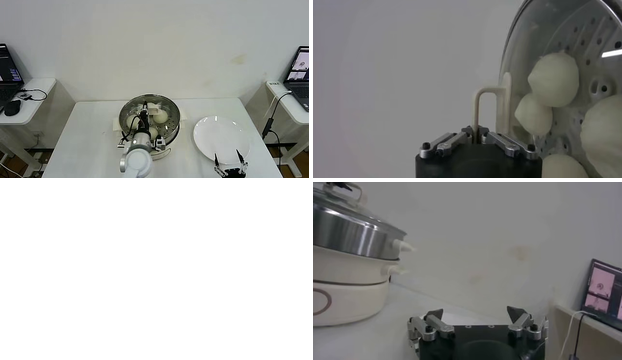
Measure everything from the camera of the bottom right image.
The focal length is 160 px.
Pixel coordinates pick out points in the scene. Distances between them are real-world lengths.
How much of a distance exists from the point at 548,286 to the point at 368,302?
71.9 centimetres

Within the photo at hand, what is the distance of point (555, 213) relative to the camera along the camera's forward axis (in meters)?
0.713

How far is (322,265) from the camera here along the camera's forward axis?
0.263 m

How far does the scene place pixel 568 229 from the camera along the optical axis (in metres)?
0.724

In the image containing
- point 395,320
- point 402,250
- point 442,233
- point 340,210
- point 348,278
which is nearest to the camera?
point 340,210

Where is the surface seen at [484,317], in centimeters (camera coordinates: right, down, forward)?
(6.7, 18.9, 69.0)

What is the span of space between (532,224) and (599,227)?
1.062 ft

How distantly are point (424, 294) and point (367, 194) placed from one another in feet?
1.667

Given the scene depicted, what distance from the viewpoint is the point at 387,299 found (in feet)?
1.713

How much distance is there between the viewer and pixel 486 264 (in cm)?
72.0

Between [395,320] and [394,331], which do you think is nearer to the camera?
[394,331]

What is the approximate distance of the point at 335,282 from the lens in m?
0.285

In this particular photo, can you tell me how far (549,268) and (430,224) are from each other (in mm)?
581

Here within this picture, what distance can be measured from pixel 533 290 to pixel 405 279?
0.587m

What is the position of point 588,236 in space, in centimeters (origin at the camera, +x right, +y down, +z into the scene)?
(55.7, -17.2, 73.2)

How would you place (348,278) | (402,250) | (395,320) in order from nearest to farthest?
(348,278), (402,250), (395,320)

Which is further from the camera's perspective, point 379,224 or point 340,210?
point 379,224

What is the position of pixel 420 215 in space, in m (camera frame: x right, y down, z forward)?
(-0.213, -0.260, 0.707)

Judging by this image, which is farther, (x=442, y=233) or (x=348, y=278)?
(x=442, y=233)

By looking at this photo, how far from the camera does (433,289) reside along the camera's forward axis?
71.8cm

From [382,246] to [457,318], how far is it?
347mm

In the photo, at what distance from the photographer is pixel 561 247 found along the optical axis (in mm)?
730

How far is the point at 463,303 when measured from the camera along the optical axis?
730mm
